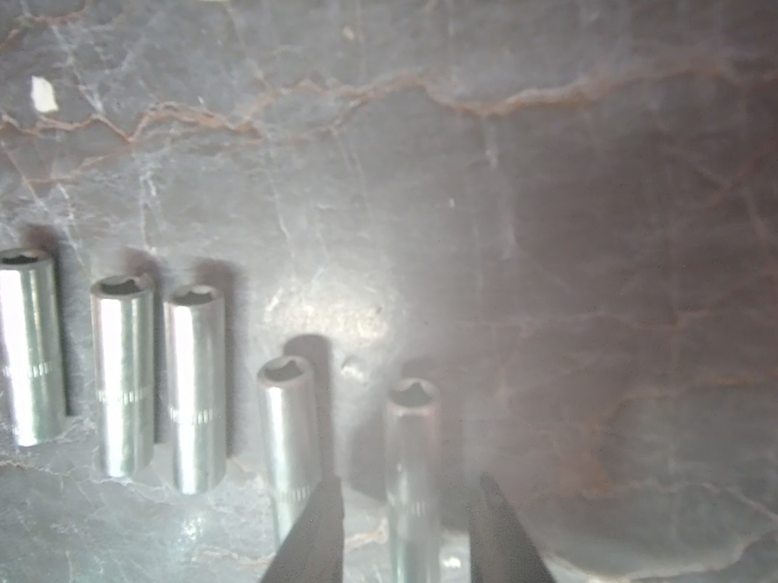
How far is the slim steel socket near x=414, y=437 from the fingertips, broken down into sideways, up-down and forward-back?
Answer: 2 mm right, 21 mm up and 0 mm back, relative to the hand.
